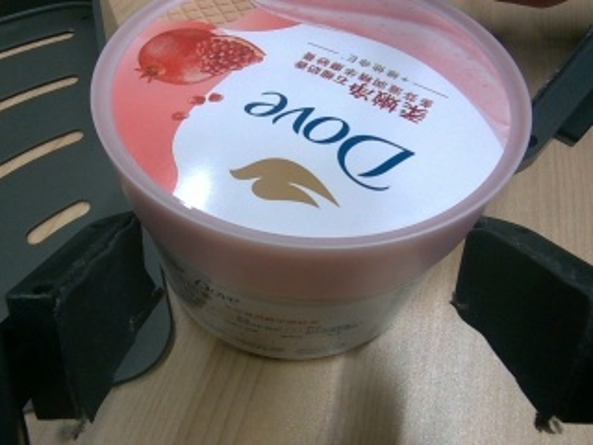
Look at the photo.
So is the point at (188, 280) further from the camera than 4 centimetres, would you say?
Yep.
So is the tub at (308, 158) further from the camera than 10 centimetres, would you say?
Nope.
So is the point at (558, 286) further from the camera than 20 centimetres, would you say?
Nope.
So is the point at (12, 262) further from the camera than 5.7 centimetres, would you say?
Yep.
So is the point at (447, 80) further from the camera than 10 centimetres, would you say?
Nope.
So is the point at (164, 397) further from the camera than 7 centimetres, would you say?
Yep.
